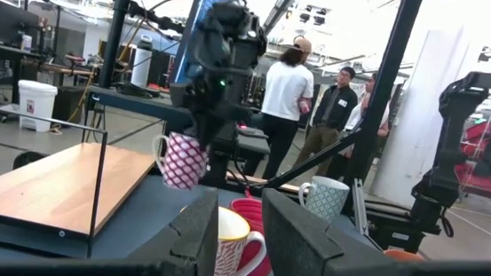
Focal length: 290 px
* **the wooden board @ (41, 194) distance (gripper tips):** 42.5 centimeters
* **the handle @ (254, 237) distance (gripper tips):** 25.7 centimeters
